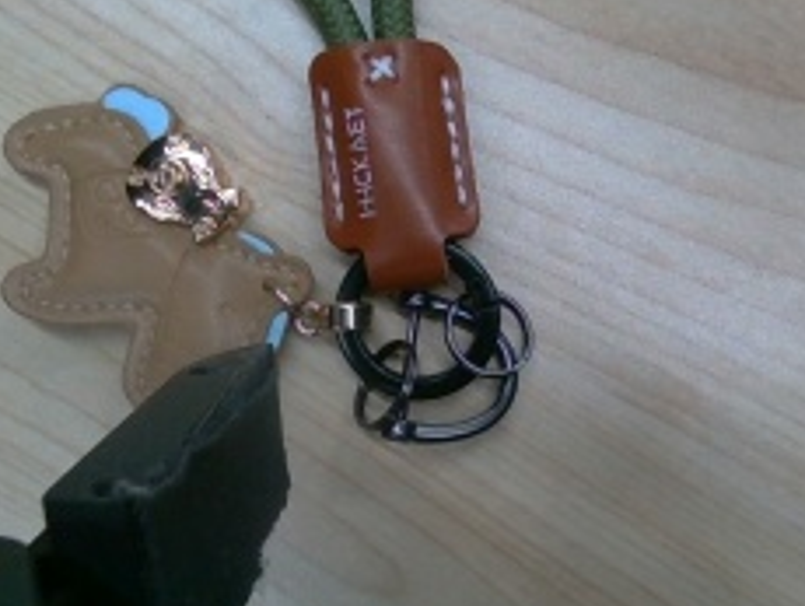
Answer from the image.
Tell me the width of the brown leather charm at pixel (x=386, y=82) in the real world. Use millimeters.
24 mm
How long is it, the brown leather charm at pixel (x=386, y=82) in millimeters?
39 mm
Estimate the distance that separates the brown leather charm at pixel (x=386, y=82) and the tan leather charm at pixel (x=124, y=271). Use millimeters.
53 mm
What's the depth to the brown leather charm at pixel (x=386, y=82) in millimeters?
121 mm
